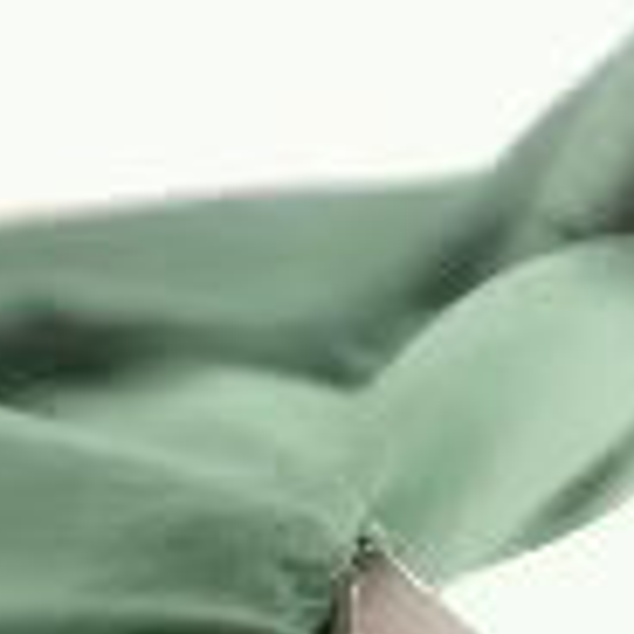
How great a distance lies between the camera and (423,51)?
613 millimetres

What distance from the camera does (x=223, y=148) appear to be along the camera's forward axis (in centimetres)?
53.1

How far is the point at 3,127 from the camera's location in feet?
1.508

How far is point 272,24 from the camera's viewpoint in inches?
21.80

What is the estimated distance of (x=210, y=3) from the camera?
1.739 ft
